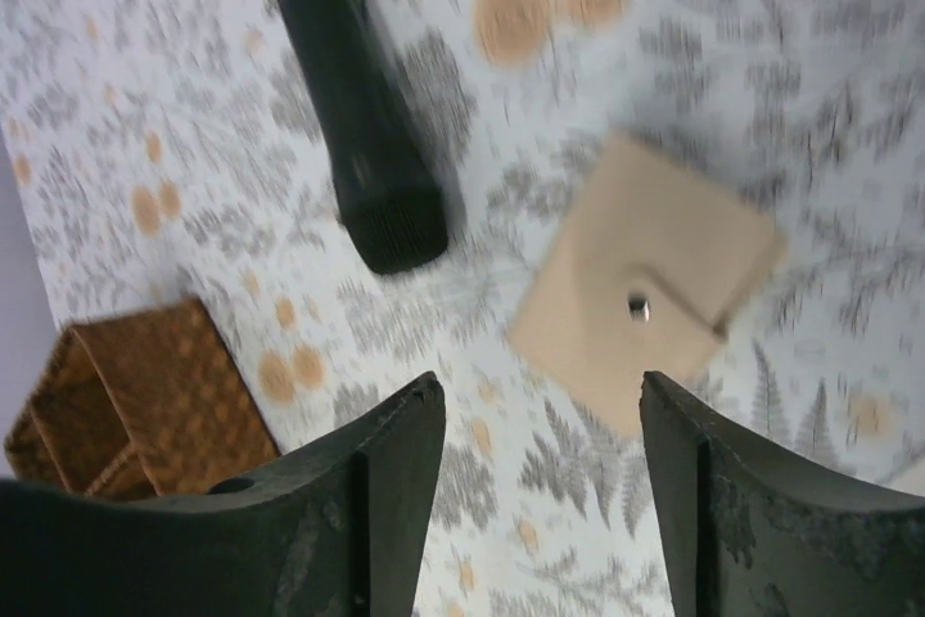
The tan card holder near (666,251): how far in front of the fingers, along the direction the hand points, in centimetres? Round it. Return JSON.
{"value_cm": 7}

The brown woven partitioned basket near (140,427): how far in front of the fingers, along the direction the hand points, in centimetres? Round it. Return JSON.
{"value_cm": 8}

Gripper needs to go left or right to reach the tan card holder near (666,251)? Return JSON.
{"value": "right"}

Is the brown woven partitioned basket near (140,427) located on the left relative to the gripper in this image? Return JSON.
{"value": true}

